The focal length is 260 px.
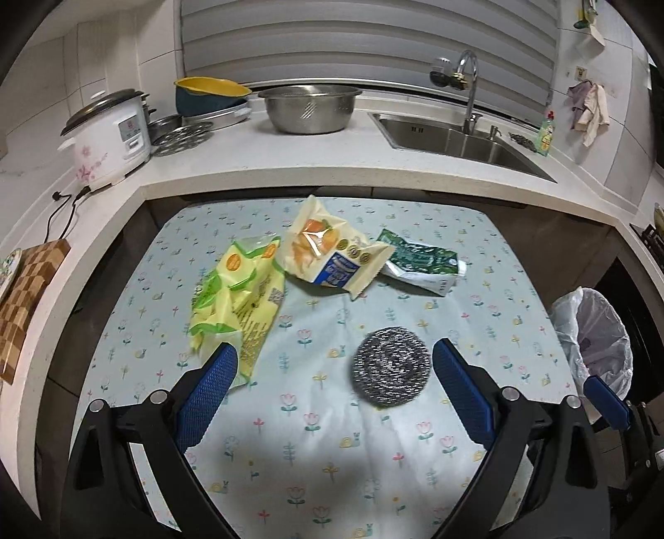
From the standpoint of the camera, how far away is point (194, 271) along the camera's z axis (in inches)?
13.85

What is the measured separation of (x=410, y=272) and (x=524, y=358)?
0.196 metres

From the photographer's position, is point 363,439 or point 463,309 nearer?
point 363,439

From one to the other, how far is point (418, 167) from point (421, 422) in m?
0.434

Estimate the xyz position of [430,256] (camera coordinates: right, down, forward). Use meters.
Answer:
(0.131, -0.018, 0.327)

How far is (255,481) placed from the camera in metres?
0.165

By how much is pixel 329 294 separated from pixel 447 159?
17.05 inches

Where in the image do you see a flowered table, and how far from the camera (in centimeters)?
(332, 469), 17.9 centimeters

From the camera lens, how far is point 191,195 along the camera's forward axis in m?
0.460

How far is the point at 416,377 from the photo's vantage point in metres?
0.217

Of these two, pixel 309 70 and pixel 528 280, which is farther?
pixel 309 70

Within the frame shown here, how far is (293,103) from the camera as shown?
0.509 metres

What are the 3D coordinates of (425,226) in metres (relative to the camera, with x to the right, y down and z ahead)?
(0.164, -0.075, 0.428)

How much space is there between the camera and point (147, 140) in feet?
1.589

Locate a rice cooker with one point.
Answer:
(108, 137)

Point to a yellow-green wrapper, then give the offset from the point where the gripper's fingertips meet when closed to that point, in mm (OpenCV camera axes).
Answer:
(237, 303), offset (-88, -3, 93)

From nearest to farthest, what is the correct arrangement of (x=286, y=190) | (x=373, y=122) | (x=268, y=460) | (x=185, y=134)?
(x=268, y=460) → (x=286, y=190) → (x=185, y=134) → (x=373, y=122)

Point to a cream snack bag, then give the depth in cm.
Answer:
[332, 253], 29.8 cm

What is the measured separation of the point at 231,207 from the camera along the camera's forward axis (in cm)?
47.4

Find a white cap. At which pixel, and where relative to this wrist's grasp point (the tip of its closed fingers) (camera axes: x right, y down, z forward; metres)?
[462,268], offset (0.173, -0.036, 0.179)

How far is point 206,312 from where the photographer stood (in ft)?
0.709

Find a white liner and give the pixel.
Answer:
(594, 336)

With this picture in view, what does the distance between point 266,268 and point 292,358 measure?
10.0 cm
